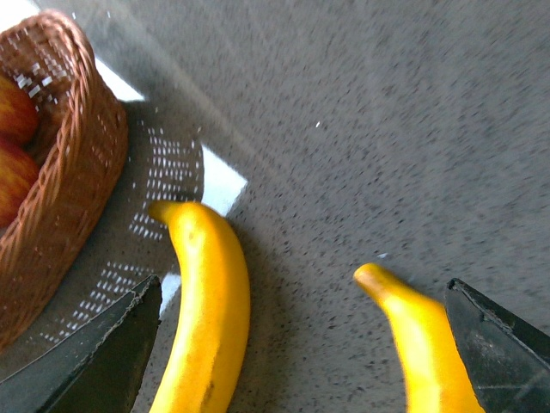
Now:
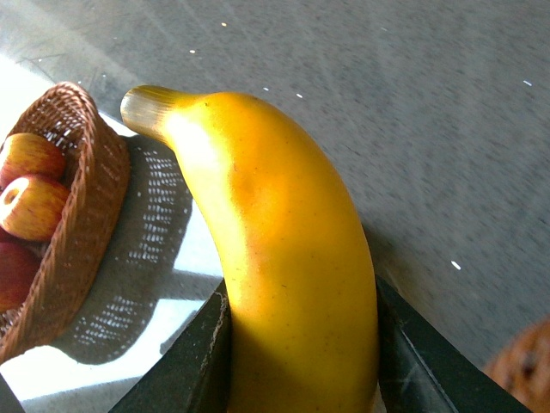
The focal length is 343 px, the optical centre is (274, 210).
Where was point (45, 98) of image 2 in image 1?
[22, 28]
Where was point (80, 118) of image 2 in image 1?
[68, 66]
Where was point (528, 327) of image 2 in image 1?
out of view
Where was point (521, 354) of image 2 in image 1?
out of view
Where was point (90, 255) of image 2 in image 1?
[54, 263]
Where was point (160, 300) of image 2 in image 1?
hidden
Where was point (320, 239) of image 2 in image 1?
moved
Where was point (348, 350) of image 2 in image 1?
moved
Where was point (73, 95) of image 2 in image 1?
[63, 33]
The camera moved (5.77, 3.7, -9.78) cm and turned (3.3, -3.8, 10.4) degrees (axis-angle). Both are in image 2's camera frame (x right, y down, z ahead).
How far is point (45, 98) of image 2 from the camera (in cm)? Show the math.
Same point in image 1: (22, 28)
Lens distortion: small
Corrected for the turn = (22, 28) rotated by (-3.3, 3.8, -10.4) degrees = (36, 103)
Parallax in x = 36 - 45 = -9 px, too small to triangulate
Depth ~ 42.1 cm
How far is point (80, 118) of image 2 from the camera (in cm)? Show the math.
Same point in image 1: (68, 66)
Lens distortion: small
Corrected for the turn = (68, 66) rotated by (-3.3, 3.8, -10.4) degrees = (82, 129)
Parallax in y = 129 - 118 = 11 px
Pixels from centre = 129 - 210 = -81 px
Depth = (focal length * move down - pixels from centre * move ahead) / parallax = (343 * 3.7 - (-81) * (-9.78)) / 11 = (1269.1 - 792.18) / 11 = 476.92 / 11 = 43.4 cm
